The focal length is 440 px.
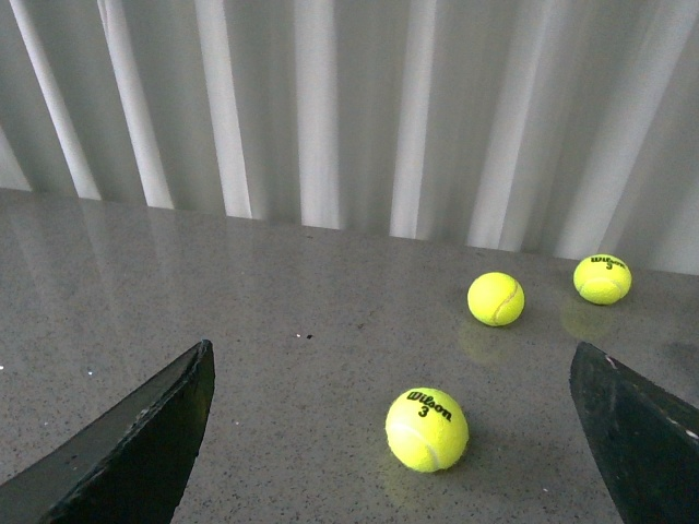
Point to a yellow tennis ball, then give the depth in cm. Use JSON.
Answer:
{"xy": [426, 428], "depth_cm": 34.3}

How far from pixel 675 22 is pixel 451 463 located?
569 mm

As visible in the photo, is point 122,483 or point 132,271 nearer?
point 122,483

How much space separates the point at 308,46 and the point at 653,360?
1.948ft

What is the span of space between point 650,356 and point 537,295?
150 mm

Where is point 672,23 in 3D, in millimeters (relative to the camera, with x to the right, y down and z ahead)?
(386, -292, 517)

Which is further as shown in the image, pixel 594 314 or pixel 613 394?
pixel 594 314

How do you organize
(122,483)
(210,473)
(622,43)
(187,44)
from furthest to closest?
(187,44) > (622,43) > (210,473) > (122,483)

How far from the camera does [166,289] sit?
1.920 ft

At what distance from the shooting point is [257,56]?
0.633 m

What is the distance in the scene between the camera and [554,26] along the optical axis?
53.7 centimetres

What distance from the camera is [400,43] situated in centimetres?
58.9

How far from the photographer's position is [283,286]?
0.603 meters

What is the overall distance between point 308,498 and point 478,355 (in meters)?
0.249

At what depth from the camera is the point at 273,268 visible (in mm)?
646

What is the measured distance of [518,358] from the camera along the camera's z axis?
19.45 inches

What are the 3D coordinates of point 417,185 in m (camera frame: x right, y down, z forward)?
(0.108, -0.131, 0.687)

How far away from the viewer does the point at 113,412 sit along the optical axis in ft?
0.241
